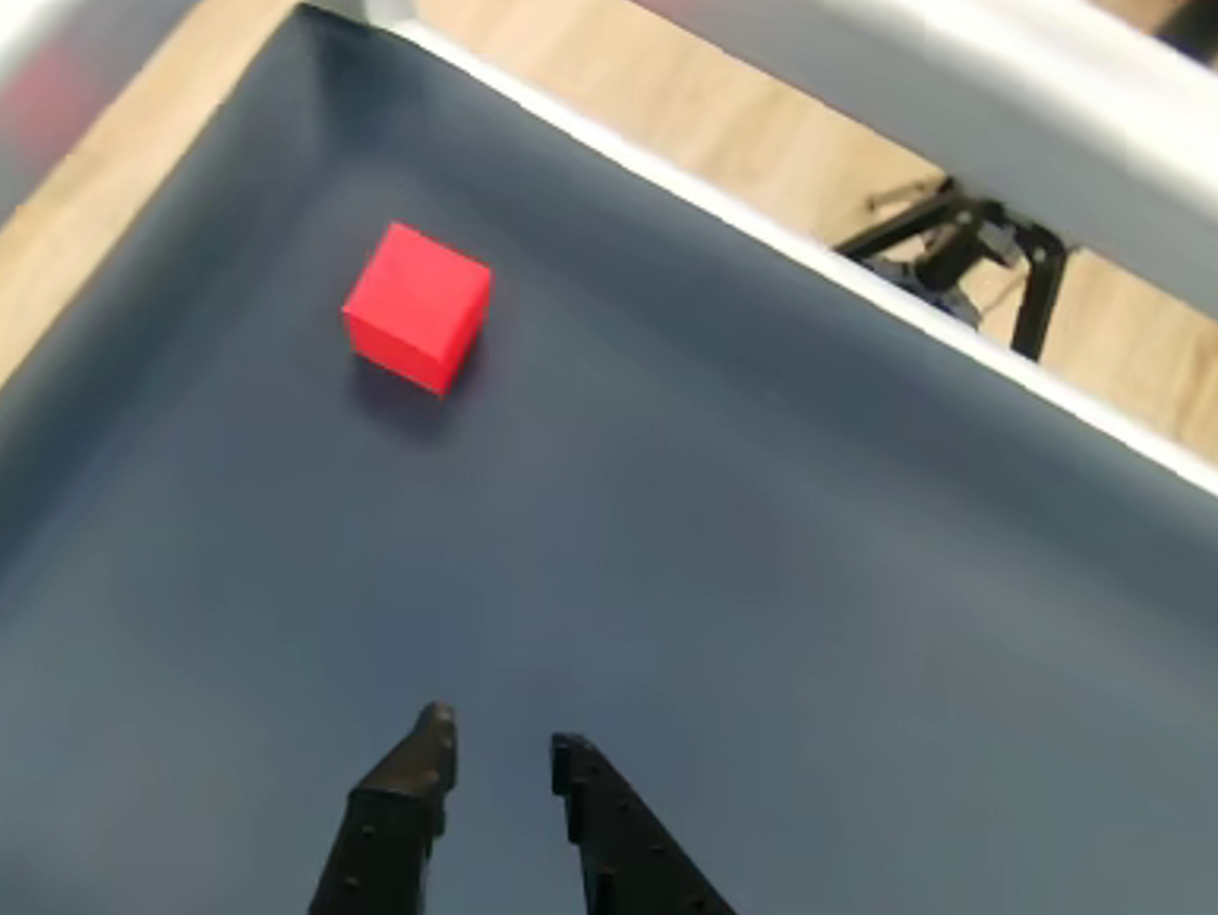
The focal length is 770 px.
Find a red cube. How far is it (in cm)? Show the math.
Location: (418, 298)
Edges: (387, 366), (447, 247)
Apparent span = sqrt((447 - 387)^2 + (366 - 247)^2) = 133 px
Physical span: about 3.9 cm
Depth = focal length * physical span / apparent span = 770 * 3.9 / 133 = 22.6 cm
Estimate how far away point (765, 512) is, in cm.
23.6
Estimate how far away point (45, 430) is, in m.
0.224
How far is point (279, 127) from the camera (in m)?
0.236
